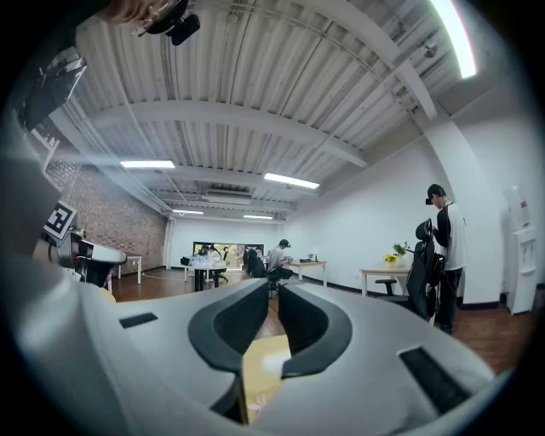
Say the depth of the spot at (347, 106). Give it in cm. It's 140.6 cm away.
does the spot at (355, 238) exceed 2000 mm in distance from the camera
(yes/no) Yes
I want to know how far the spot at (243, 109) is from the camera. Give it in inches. 58.5 in or so.
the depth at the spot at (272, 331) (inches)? Close to 53.8 in.
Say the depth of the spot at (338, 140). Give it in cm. Approximately 204.4 cm.
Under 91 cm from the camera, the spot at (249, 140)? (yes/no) No
